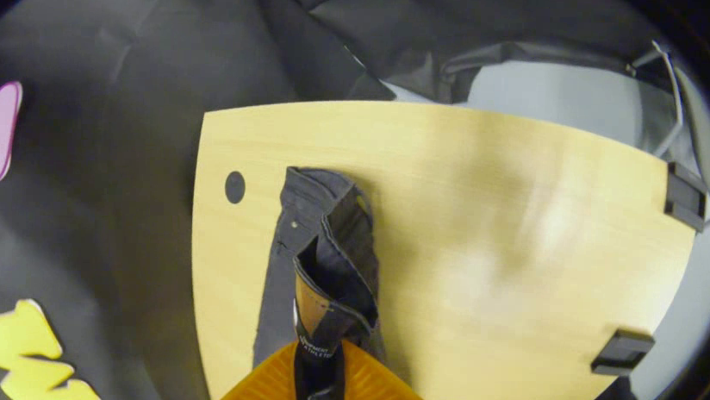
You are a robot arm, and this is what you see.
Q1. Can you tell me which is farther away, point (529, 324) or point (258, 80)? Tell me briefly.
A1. Of point (529, 324) and point (258, 80), the more distant from the viewpoint is point (258, 80).

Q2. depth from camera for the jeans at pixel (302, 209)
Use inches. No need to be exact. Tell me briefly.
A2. In camera coordinates, the jeans at pixel (302, 209) has a depth of 13 inches.

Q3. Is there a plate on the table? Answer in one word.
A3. No

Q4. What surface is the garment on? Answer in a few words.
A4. A pale wooden tabletop

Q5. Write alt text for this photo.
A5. An orange and black gripper holds a dark grey garment over a pale wooden table.

